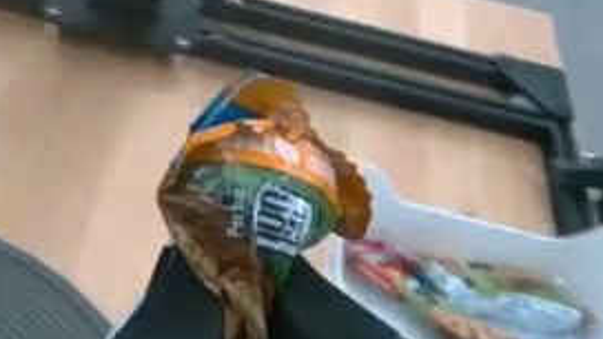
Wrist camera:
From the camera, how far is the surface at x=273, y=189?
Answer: Around 94 mm
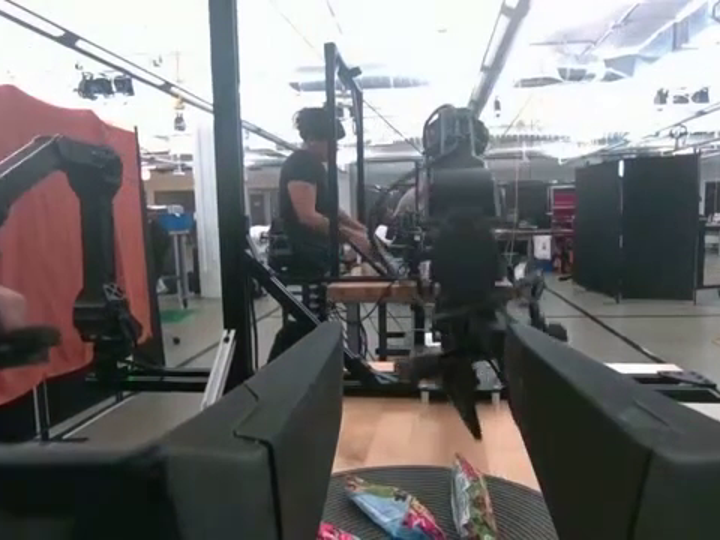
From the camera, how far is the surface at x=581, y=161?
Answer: Around 5260 mm
